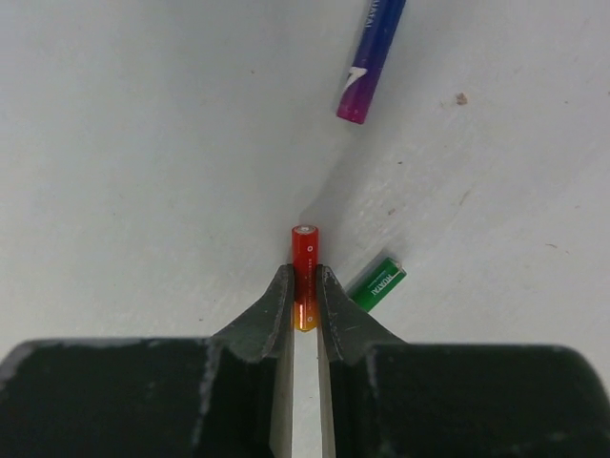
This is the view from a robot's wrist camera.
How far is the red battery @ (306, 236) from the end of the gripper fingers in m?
0.019 meters
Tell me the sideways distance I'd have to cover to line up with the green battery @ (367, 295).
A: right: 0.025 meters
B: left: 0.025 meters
A: right: 0.025 meters
